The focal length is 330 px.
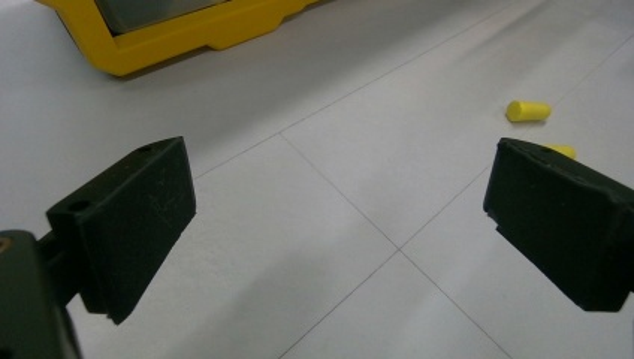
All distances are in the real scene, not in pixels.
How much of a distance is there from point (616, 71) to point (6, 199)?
403 mm

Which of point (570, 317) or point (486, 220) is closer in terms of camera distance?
point (570, 317)

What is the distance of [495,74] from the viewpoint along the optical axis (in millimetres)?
237

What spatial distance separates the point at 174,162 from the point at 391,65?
0.632 feet

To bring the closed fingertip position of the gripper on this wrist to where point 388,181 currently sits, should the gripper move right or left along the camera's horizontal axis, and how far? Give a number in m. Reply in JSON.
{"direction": "right", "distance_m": 0.033}

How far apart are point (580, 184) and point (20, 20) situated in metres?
0.34

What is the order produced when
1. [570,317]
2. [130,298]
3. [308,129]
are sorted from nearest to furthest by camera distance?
[130,298], [570,317], [308,129]

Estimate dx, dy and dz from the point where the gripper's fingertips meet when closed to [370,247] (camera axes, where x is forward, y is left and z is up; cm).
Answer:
(4.2, -2.0, -3.6)

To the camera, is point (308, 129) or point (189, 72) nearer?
point (308, 129)

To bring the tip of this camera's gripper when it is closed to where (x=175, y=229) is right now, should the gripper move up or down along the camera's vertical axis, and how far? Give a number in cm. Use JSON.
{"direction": "down", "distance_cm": 1.8}

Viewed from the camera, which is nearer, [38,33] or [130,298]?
[130,298]

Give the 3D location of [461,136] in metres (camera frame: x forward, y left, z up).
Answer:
(0.196, -0.087, 0.026)

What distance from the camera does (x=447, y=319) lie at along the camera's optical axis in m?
0.13

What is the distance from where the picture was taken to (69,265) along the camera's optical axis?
2.38 inches

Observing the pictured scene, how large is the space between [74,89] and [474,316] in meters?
0.25

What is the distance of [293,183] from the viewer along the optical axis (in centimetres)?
16.8

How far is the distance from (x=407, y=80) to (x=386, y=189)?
97 millimetres

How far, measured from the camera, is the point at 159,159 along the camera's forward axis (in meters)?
0.08

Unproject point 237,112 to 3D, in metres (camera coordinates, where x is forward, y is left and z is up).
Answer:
(0.195, 0.048, 0.040)

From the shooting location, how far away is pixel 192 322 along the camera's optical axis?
12.6 centimetres

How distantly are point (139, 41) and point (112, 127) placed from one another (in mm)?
55

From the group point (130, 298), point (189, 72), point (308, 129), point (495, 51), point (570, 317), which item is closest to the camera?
point (130, 298)

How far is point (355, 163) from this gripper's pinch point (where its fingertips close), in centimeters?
7.3

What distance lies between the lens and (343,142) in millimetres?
187

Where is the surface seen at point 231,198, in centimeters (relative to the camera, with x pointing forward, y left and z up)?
(16.0, 4.2, -0.9)

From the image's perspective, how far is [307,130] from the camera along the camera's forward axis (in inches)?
7.49

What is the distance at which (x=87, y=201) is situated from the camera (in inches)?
2.47
